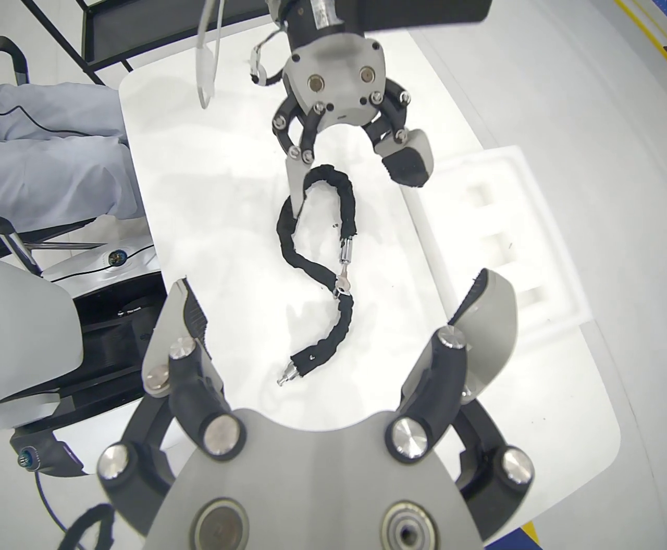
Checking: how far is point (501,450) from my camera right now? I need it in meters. 0.064 m
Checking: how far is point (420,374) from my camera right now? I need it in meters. 0.076 m
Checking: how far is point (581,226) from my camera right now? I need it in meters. 1.061 m
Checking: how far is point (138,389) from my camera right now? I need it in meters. 0.648 m
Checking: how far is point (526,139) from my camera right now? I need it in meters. 1.140 m
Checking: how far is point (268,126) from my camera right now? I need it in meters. 0.447 m
